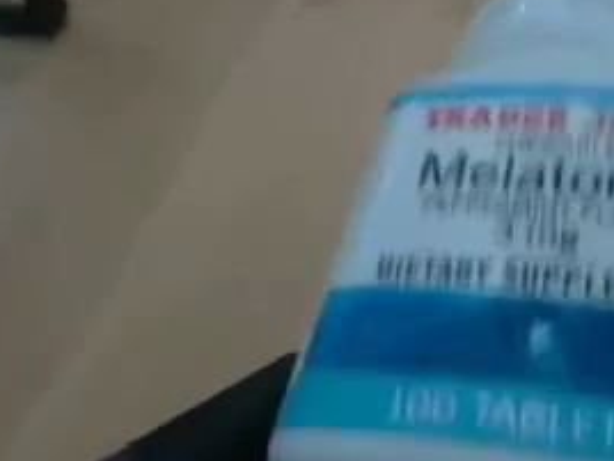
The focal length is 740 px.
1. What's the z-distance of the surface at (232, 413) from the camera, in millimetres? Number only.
86
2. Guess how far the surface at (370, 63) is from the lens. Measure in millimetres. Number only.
167
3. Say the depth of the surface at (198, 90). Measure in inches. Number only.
6.7
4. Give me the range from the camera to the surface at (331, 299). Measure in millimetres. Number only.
81
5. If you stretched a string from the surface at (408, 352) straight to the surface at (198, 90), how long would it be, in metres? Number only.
0.113
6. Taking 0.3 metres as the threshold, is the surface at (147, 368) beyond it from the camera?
Nope.
